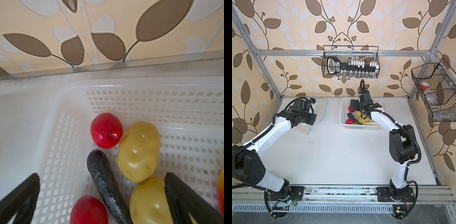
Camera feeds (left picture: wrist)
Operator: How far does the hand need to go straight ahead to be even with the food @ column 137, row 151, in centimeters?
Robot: 8.5 cm.
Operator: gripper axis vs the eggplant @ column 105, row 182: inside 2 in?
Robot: No.
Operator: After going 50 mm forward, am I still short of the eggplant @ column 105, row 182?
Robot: Yes.
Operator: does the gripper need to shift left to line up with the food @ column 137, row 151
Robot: No.
